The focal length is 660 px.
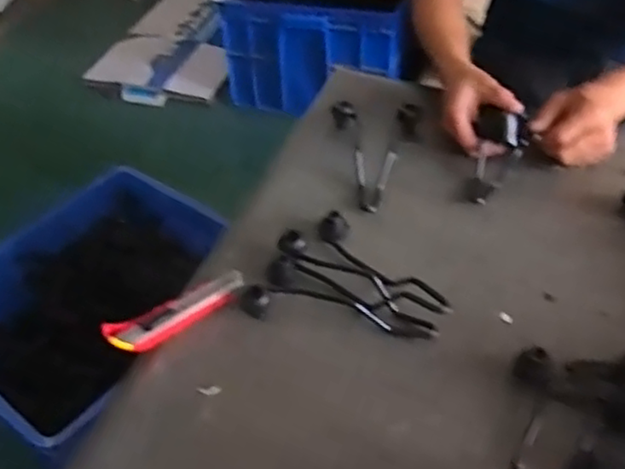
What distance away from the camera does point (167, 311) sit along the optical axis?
2.218ft

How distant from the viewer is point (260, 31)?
6.653 feet

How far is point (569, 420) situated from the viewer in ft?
1.957

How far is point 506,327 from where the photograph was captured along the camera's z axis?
68.5 centimetres

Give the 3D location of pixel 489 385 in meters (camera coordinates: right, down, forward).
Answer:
(0.168, 0.146, 0.634)

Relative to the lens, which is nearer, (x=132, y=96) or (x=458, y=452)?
(x=458, y=452)

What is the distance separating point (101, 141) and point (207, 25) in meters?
0.686

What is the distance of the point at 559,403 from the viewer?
0.612 m

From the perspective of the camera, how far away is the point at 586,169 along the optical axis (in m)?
0.839

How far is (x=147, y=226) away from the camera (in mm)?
1595

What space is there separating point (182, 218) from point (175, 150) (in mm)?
674

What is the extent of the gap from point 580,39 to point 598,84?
258 mm

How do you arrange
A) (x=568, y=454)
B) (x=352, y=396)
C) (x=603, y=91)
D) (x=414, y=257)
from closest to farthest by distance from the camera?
(x=568, y=454), (x=352, y=396), (x=414, y=257), (x=603, y=91)

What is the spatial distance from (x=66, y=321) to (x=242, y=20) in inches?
44.36

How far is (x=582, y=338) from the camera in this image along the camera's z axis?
675 mm

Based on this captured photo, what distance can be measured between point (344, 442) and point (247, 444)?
3.48 inches

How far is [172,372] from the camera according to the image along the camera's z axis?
62.8cm

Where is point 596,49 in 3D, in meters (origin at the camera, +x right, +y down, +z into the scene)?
(0.434, -0.281, 1.049)

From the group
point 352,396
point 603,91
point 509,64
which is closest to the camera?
point 352,396

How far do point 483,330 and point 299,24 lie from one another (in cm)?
147.8

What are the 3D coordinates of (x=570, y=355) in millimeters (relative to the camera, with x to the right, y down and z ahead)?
(256, 121, 664)

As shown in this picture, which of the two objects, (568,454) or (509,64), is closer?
(568,454)

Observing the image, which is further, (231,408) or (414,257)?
(414,257)
